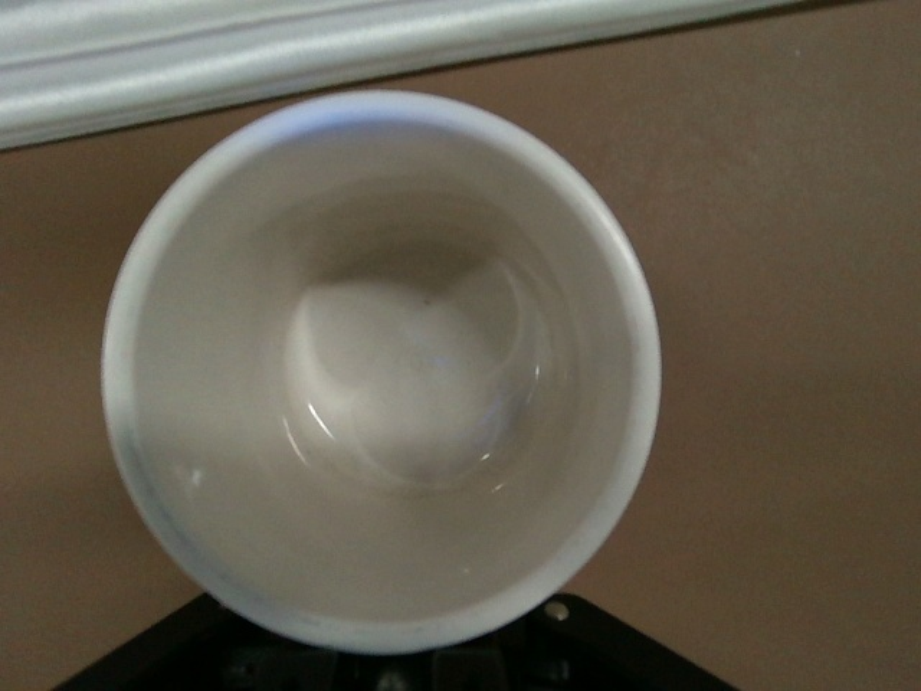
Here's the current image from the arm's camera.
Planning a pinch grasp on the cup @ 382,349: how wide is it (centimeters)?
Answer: Somewhere near 9.5 cm.
